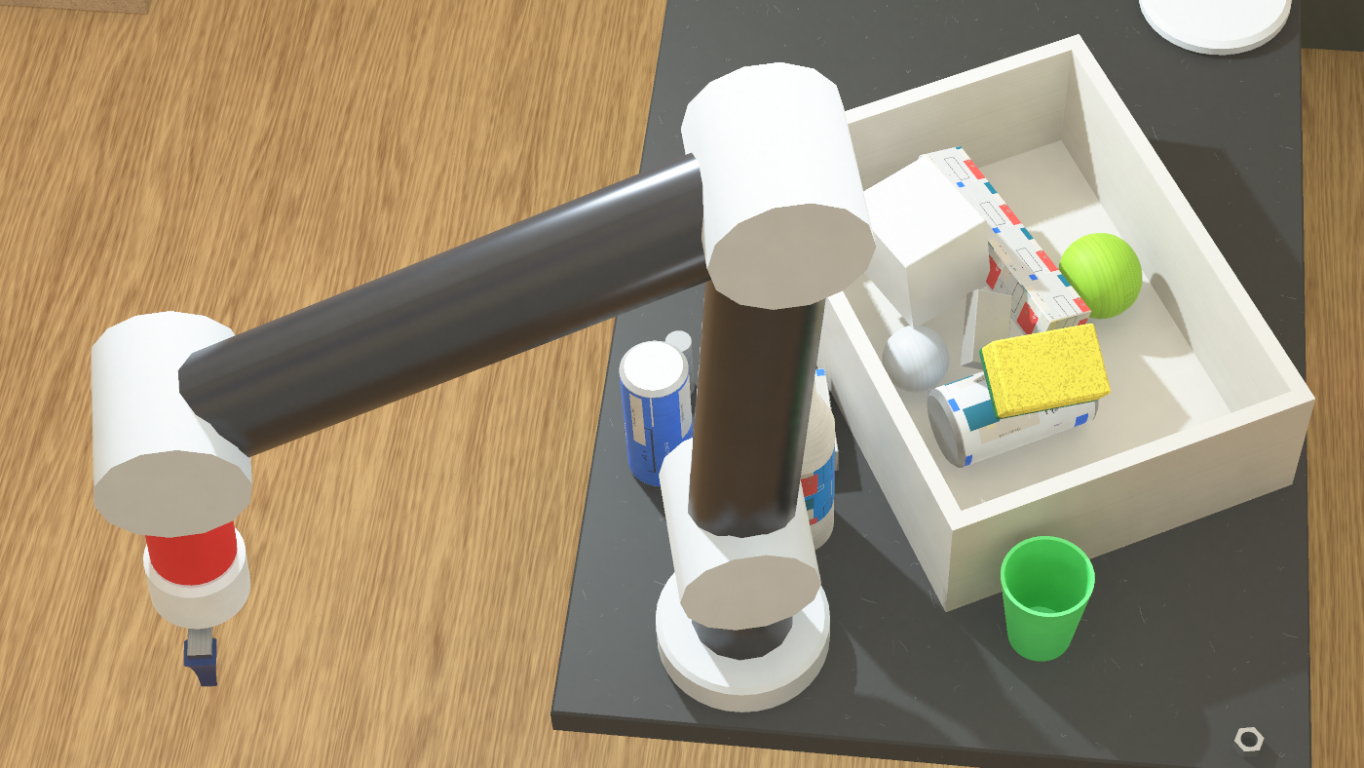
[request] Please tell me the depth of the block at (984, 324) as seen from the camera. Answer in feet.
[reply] Around 6.9 ft
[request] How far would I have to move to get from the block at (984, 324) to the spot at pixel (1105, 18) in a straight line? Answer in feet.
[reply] Around 1.5 ft
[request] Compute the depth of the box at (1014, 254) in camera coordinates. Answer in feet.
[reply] Around 7.1 ft
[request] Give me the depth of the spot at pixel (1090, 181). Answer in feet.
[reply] Around 7.5 ft
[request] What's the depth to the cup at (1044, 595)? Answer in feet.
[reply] Around 6.7 ft
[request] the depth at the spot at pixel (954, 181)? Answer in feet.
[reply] Around 7.2 ft
